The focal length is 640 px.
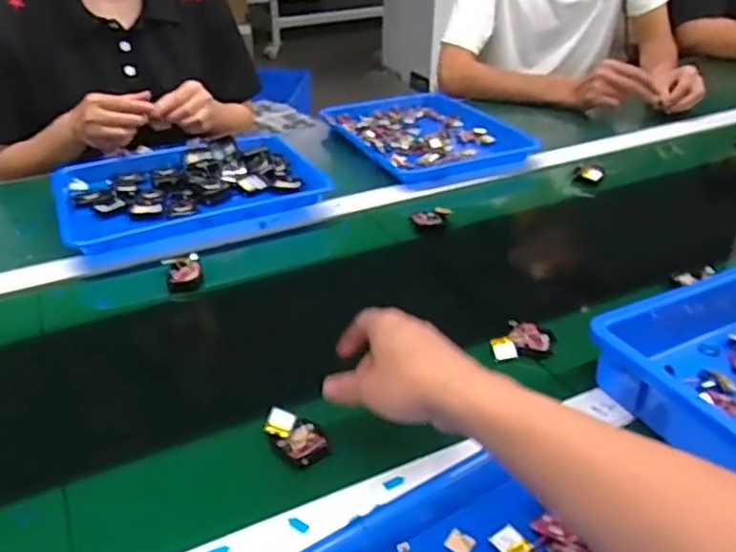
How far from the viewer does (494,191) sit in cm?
150.5

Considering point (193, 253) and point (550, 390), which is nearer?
point (550, 390)

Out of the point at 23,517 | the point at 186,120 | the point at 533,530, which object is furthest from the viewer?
the point at 23,517

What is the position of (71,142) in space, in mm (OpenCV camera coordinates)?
(-428, -192, 905)

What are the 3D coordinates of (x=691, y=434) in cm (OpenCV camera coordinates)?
(23.4, 11.5, 47.6)

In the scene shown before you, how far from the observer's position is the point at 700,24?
1.38 m

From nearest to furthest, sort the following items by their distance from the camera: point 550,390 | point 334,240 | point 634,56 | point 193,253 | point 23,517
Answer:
1. point 550,390
2. point 193,253
3. point 334,240
4. point 23,517
5. point 634,56

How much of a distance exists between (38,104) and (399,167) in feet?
1.80

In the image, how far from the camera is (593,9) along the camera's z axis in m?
1.28

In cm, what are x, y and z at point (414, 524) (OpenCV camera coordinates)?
(3.1, 16.9, 43.7)

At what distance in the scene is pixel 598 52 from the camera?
53.68 inches

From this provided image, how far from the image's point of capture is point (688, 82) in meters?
1.10

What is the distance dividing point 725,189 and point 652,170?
19.22 inches

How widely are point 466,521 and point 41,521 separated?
884mm

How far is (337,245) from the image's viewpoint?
0.80m

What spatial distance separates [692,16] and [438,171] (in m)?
0.89

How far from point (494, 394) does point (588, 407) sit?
20.3cm

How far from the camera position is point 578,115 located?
3.697 ft

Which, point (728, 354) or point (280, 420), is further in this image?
point (728, 354)

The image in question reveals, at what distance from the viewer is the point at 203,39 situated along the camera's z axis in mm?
1015

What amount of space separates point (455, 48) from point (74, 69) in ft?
2.21

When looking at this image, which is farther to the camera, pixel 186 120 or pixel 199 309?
pixel 199 309

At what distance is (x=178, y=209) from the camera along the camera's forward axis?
779 millimetres
